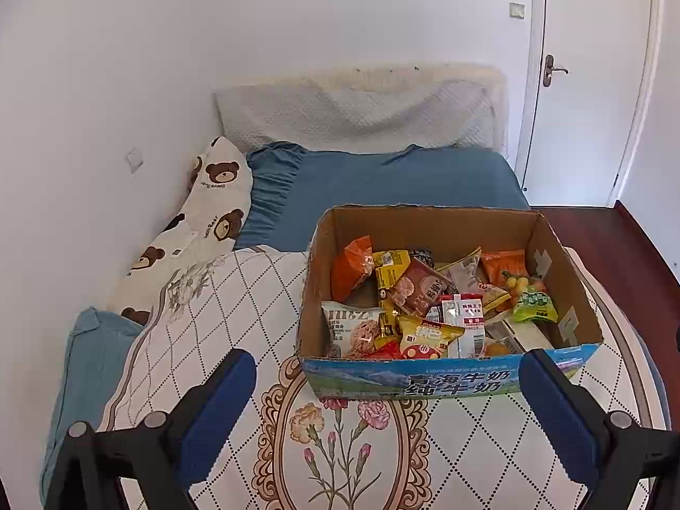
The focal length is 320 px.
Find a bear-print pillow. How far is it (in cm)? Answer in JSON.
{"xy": [204, 232], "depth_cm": 113.0}
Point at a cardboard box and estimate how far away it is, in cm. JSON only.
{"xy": [451, 232], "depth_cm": 49.1}
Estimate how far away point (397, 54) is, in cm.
137.7
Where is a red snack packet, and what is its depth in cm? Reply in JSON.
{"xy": [352, 266], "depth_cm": 43.1}
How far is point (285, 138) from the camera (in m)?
1.601
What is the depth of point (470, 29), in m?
1.269
